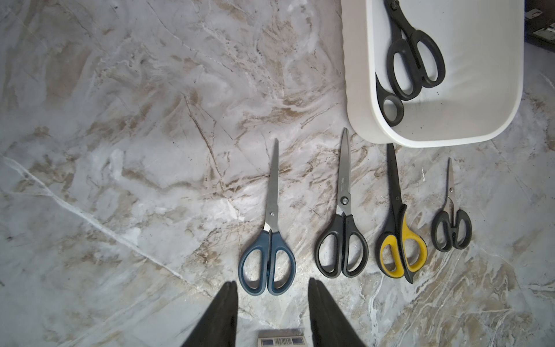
Which image direction, left or right, takes a centred tool away from the black-handled scissors at x=444, y=218?
Answer:
Left
Sliding the heaped scissors at x=342, y=228 toward the black-handled scissors at x=444, y=218? Push it right or left, as the camera sees it?
Answer:
Right
